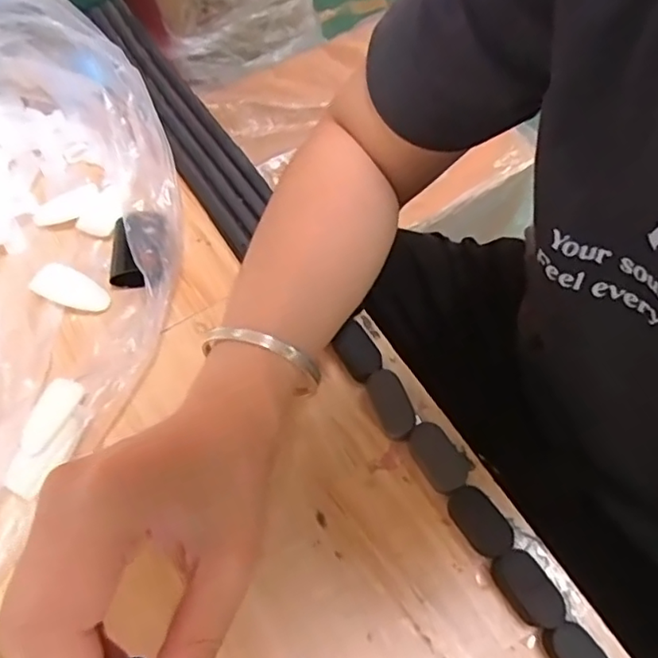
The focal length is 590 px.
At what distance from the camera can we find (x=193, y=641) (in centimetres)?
18.9

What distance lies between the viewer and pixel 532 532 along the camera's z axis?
307 millimetres

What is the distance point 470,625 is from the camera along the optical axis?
28.9 centimetres

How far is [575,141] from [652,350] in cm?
11.5

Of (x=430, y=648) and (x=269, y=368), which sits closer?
(x=269, y=368)

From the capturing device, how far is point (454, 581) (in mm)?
298

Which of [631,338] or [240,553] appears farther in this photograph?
[631,338]

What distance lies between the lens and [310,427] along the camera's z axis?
12.95 inches

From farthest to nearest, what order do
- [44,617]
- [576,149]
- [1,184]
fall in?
1. [1,184]
2. [576,149]
3. [44,617]

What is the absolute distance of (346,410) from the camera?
0.33m

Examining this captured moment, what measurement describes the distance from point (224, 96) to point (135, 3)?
46.2cm

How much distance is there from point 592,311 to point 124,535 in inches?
10.11

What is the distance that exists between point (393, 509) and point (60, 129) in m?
0.35

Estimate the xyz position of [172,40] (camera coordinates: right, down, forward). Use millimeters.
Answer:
(-324, -599, 1223)

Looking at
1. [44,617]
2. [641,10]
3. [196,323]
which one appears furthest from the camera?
[196,323]

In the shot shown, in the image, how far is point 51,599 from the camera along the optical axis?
0.17m

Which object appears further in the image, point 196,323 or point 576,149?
point 196,323

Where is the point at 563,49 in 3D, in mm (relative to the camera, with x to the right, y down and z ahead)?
(89, -105, 223)

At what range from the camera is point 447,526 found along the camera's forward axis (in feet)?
1.02

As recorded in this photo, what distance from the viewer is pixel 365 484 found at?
1.047ft

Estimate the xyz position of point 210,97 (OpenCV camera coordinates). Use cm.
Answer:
(-16.4, -32.1, 81.9)

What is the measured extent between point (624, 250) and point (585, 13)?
10.8cm

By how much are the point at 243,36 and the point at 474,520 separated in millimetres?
1276
